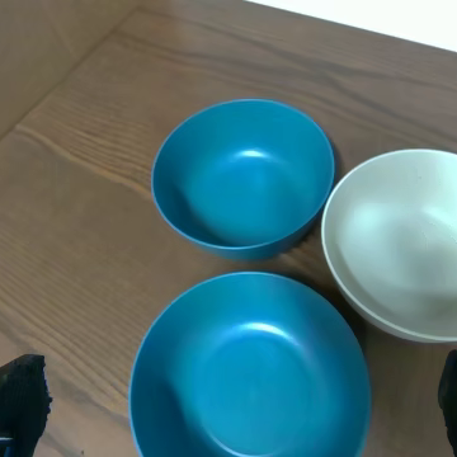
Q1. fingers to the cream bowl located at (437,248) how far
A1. around 34.4 centimetres

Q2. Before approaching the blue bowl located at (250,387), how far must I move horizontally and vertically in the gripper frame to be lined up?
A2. right by 1.3 centimetres, then down by 19.7 centimetres

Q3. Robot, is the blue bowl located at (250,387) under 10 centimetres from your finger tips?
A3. no

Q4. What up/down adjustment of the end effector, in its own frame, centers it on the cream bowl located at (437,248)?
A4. down by 11.1 centimetres

